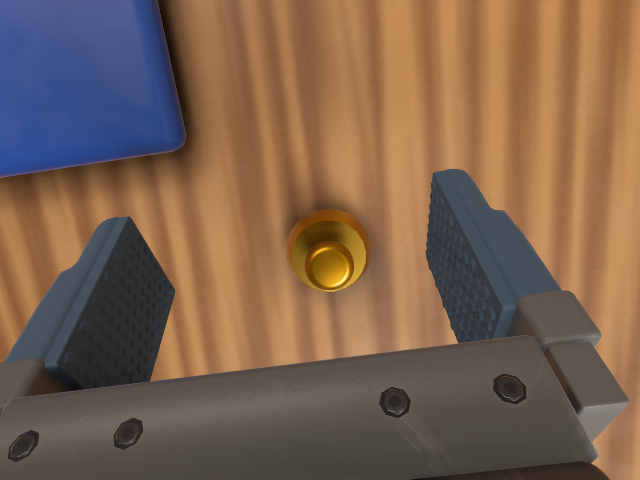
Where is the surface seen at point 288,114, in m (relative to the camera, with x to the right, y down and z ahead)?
(-0.015, -0.062, 0.187)

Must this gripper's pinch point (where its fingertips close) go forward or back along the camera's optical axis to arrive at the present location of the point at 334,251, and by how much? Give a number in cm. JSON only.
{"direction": "forward", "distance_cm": 3.2}

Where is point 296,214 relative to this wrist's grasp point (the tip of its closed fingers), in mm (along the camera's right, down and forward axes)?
(-2, -12, 67)

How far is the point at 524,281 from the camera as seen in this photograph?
81 millimetres

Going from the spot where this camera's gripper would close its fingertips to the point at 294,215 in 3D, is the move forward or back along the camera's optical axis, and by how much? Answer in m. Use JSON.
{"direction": "forward", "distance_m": 0.067}

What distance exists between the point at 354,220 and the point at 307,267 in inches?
1.50

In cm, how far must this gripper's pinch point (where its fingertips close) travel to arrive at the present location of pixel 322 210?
6.0

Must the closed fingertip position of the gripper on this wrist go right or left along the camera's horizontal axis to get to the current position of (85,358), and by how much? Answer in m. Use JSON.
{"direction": "left", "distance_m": 0.046}

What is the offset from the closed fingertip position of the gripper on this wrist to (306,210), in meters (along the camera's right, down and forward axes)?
(0.003, -0.014, 0.067)

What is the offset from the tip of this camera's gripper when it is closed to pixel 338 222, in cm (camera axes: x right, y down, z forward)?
(1.9, -0.7, 5.0)

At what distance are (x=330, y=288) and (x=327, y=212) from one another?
40 mm

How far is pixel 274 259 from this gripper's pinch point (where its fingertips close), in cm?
7.5

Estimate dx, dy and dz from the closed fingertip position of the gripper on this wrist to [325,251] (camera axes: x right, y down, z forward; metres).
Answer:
(0.013, 0.006, 0.032)

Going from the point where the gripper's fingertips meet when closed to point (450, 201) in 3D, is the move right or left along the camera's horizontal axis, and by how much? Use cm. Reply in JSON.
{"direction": "right", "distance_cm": 4.6}

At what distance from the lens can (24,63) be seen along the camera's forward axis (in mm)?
167

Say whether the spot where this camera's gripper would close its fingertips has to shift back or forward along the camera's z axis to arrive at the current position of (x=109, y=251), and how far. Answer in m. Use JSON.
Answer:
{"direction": "back", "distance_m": 0.023}

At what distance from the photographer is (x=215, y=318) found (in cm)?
21.2

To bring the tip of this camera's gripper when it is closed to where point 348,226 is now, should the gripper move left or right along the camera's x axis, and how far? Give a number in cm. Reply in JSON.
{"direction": "right", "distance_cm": 2.4}

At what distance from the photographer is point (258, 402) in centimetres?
6.3

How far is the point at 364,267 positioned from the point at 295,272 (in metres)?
0.034
